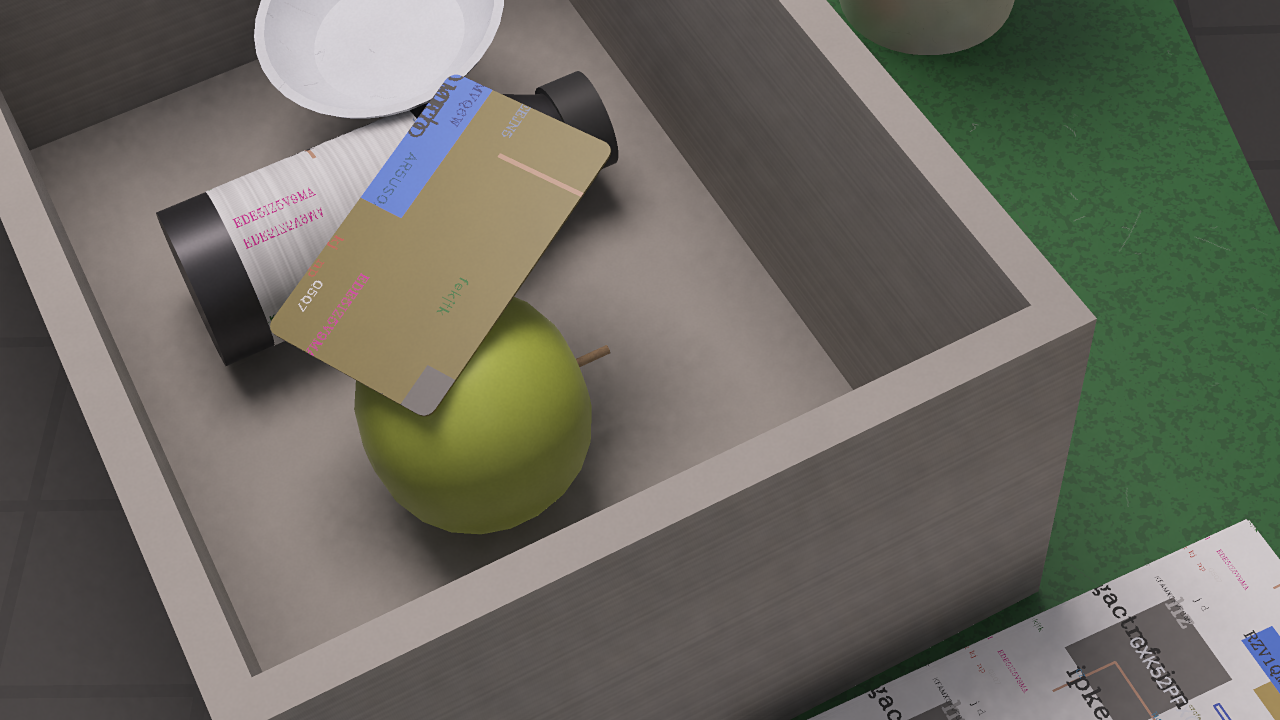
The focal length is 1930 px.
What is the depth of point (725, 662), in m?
0.448
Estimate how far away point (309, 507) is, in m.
0.535
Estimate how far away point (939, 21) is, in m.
0.609
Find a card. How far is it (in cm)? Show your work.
Position in the image: (440, 243)
Opposite edges: (347, 374), (530, 108)
Size in the image = sqrt((530 - 347)^2 + (374 - 108)^2) = 323 px
Real size: about 8.5 cm
Distance from the camera = focal length * real size / size in the image = 1930 * 8.5 / 323 = 50.8 cm
